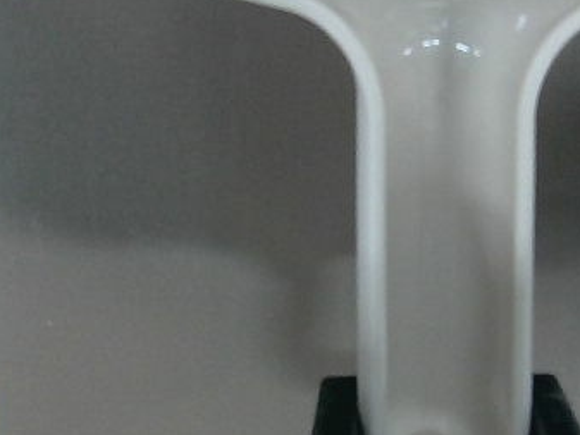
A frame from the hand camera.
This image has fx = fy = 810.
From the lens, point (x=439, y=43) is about 14.8 cm away.
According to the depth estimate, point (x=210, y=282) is 21.7 cm from the camera.
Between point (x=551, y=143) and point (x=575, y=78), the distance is 1.7 cm.
